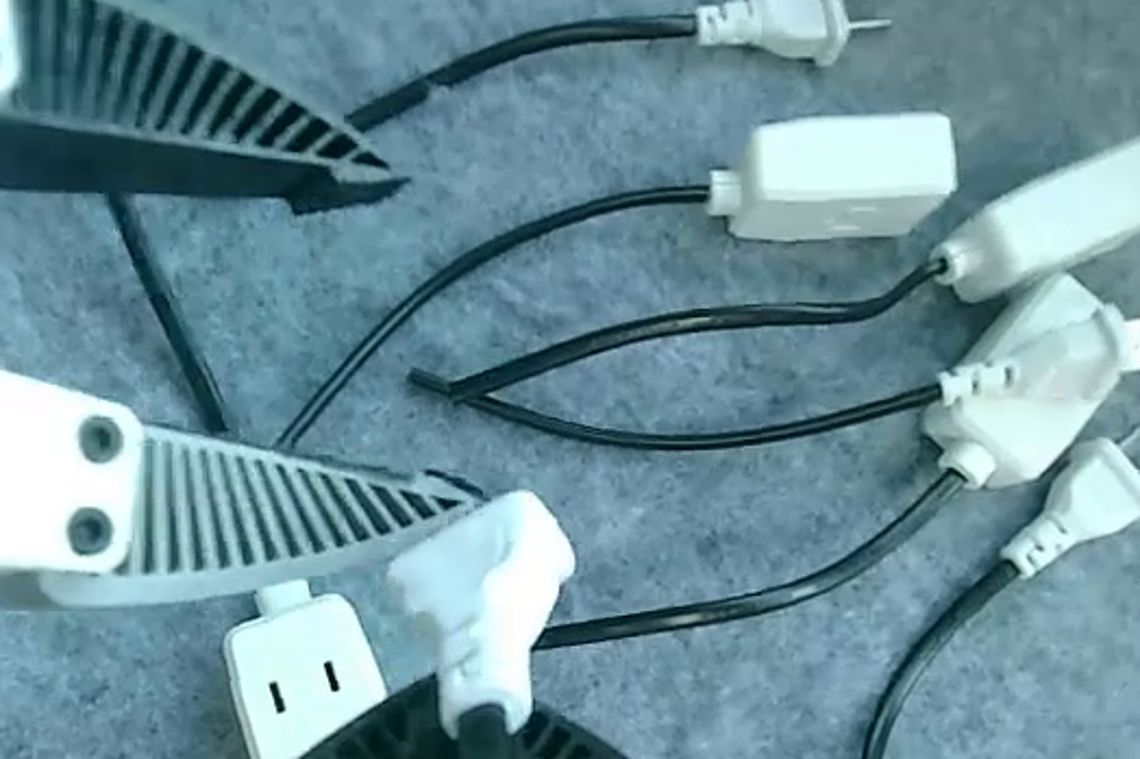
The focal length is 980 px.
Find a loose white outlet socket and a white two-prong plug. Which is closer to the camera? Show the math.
Loose white outlet socket: pixel (305, 686), depth: about 20.5 cm
White two-prong plug: pixel (481, 590), depth: about 11.9 cm
Depths: 11.9 < 20.5
Closer: white two-prong plug
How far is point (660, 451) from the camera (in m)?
0.235
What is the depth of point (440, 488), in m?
0.155
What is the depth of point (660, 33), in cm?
24.9
